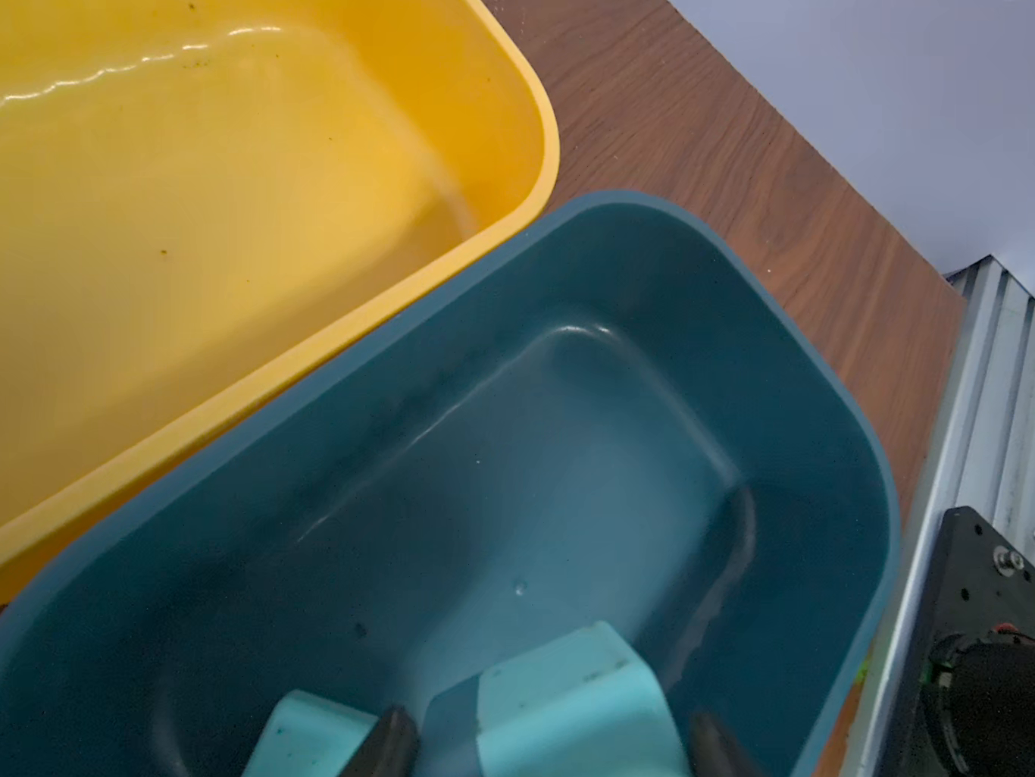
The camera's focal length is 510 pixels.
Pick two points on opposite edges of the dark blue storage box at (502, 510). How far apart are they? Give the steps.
True size ≈ 22.9 cm
Endpoints: (82, 538), (892, 485)
Apparent size = √((892 − 82)² + (538 − 485)²) = 812 px
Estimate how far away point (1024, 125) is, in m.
0.310
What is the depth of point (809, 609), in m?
0.184
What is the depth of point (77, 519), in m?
0.101
